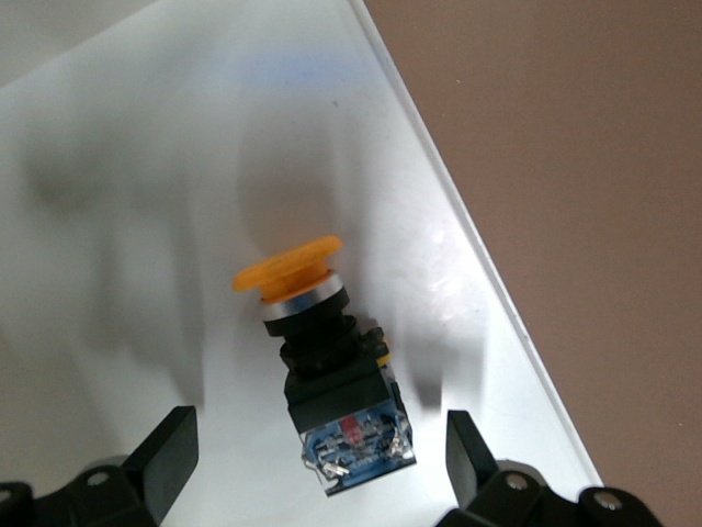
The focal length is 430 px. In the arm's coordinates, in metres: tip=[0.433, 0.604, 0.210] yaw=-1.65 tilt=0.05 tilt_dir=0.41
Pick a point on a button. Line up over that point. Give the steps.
Button: at (324, 368)
Where the gripper would land: (325, 419)
Gap right in the image ~ 0.002 m
Gap up in the image ~ 0.026 m
Image right, in the arm's axes = (cos(yaw), sin(yaw)) = (cos(-1.65), sin(-1.65)) = (-0.079, -0.997)
Image up, in the arm's axes = (-sin(yaw), cos(yaw)) = (0.997, -0.079)
Move = gap right * image right + gap up * image up = 0.002 * (-0.079, -0.997) + 0.026 * (0.997, -0.079) = (0.026, -0.004) m
Goal = tip + move = (0.433, 0.604) + (0.026, -0.004) = (0.459, 0.600) m
Length of the move = sqrt(0.026**2 + (-0.004)**2) = 0.026 m
Lined up before the move (within 0.02 m)? 0.026 >= 0.02, so no
